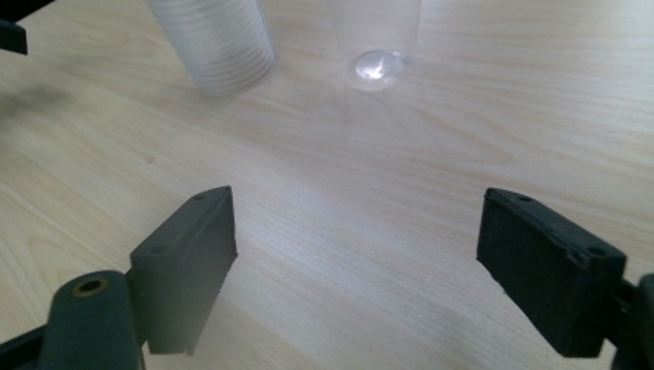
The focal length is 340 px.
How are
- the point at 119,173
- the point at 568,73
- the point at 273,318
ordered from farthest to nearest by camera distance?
the point at 119,173 → the point at 568,73 → the point at 273,318

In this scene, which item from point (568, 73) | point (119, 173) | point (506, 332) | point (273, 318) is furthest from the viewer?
point (119, 173)

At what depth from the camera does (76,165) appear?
0.779 ft

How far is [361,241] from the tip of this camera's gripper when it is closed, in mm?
53

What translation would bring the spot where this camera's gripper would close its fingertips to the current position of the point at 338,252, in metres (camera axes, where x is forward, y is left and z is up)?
(0.048, 0.003, -0.023)

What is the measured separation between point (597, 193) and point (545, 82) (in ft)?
0.266

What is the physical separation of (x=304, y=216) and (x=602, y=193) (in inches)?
5.54

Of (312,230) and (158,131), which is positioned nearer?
(312,230)

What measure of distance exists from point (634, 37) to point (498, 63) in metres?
0.081

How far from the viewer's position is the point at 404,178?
178 millimetres

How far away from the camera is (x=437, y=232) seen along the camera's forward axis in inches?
6.18

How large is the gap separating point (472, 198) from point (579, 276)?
0.335ft

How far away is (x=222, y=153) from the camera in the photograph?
216 millimetres

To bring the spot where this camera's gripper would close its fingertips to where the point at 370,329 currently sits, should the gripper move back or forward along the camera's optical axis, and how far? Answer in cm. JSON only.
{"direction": "forward", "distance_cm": 2.5}

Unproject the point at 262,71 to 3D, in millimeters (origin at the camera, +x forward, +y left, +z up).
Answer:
(252, 47, 86)

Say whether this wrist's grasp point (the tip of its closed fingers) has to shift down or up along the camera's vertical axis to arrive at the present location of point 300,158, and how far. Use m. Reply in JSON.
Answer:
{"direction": "up", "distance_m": 0.025}

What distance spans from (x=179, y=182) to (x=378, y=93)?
140mm

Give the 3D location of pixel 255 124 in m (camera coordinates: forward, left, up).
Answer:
(0.227, 0.048, 0.042)

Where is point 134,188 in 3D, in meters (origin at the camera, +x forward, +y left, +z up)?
(0.212, 0.121, -0.002)

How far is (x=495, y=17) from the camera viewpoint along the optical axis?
9.81 inches

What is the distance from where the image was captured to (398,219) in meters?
0.165

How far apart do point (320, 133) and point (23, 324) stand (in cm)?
18.7

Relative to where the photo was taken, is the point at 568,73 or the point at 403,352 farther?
the point at 568,73

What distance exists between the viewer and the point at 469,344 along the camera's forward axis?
128 millimetres

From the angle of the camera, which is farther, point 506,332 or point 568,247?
point 506,332

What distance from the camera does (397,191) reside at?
174 millimetres

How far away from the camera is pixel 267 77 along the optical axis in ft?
0.841
